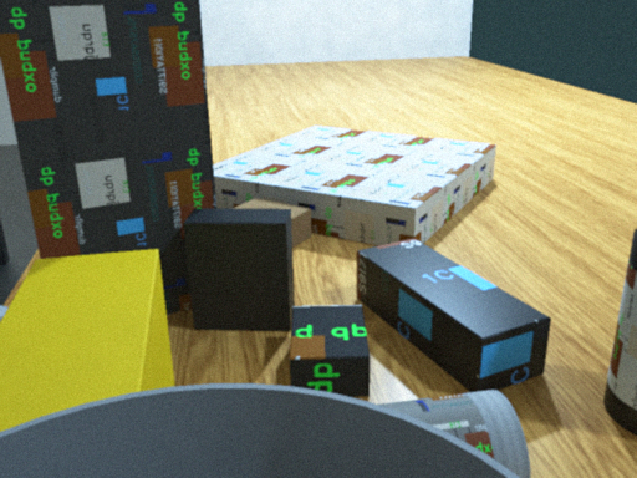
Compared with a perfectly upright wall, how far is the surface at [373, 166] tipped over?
90 degrees
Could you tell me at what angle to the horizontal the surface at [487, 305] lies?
0 degrees
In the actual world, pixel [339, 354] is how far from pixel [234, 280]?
100 millimeters
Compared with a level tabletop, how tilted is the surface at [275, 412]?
89 degrees
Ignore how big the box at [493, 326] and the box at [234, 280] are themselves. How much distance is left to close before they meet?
49 millimeters
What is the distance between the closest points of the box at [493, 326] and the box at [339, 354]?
26 millimeters
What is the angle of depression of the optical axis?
22 degrees
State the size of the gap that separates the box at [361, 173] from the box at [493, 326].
62 millimeters
